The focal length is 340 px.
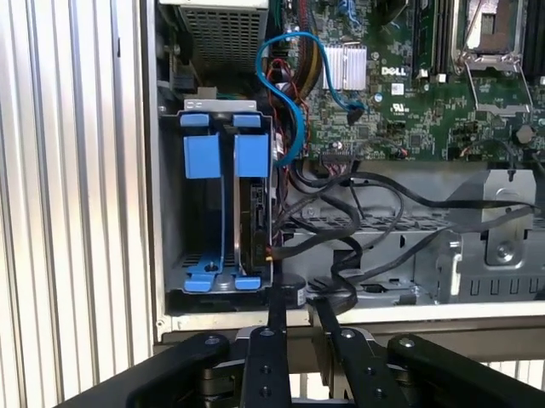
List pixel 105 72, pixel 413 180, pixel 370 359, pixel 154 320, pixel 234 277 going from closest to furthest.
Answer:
pixel 370 359 < pixel 154 320 < pixel 234 277 < pixel 105 72 < pixel 413 180

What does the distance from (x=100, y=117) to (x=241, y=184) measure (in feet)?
0.706

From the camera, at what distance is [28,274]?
0.352 m

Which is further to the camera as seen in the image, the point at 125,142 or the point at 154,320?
the point at 125,142

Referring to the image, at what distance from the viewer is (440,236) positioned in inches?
9.78

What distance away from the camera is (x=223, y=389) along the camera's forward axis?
97mm

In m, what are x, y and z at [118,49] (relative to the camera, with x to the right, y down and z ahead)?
(-0.156, -0.162, 0.340)

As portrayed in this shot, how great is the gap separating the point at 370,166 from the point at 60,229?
13.28 inches

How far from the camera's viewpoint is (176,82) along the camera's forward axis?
0.714 feet

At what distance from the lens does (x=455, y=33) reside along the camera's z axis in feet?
1.139

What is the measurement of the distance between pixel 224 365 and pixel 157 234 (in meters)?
0.123

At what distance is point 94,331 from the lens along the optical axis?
366mm

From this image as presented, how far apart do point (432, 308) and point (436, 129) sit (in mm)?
218

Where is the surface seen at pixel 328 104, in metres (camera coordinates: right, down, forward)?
(0.058, -0.106, 0.345)

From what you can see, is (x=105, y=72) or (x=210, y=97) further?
(x=105, y=72)

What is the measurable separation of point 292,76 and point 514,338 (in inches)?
10.19

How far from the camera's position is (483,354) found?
0.227 metres

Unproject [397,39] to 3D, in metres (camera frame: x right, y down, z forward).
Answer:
(0.129, -0.174, 0.344)

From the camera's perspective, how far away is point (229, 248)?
0.858 ft

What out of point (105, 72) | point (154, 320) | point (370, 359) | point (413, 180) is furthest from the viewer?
point (413, 180)

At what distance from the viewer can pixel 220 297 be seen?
21.9 cm

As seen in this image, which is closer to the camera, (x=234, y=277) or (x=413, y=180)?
(x=234, y=277)

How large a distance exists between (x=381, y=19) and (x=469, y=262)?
0.780 feet
